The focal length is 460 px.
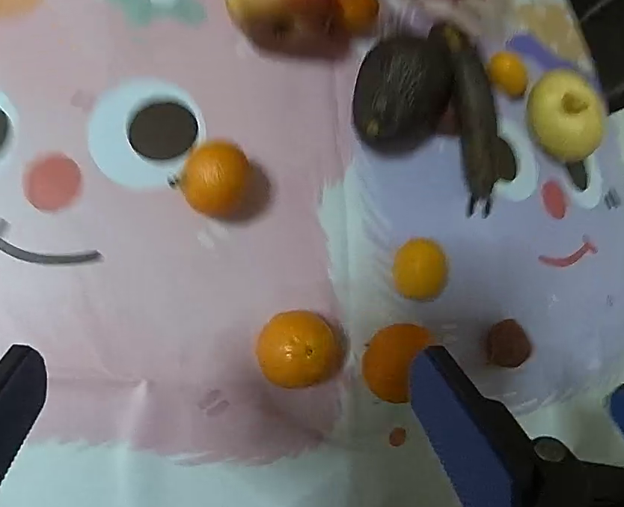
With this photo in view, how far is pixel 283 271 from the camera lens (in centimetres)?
25.9

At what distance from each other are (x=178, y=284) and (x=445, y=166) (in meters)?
0.194

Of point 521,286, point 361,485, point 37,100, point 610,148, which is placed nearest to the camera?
point 37,100

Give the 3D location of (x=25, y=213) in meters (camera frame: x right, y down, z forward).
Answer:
(-0.154, -0.021, 0.215)

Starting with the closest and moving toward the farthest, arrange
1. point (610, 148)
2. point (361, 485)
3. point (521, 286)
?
point (361, 485) → point (521, 286) → point (610, 148)

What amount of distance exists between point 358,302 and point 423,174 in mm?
98

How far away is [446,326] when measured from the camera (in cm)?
29.0

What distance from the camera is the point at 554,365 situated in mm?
322

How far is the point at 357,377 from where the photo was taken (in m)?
0.265

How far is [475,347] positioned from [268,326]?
0.501 ft

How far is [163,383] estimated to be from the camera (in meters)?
0.229

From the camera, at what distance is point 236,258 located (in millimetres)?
251

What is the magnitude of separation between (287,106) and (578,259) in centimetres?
27.1

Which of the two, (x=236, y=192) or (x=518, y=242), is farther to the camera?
(x=518, y=242)

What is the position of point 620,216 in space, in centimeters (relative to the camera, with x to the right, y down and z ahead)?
(30.9, -3.0, 38.0)

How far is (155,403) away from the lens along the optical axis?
0.740 feet

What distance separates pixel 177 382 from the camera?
0.231 metres

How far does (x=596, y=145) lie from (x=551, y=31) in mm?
162

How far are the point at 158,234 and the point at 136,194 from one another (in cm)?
2.6

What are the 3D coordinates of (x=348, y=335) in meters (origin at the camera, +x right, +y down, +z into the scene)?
(0.022, 0.048, 0.267)

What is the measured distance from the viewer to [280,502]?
0.240 metres

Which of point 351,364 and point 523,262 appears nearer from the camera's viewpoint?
point 351,364

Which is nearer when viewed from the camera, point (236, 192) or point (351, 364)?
point (236, 192)
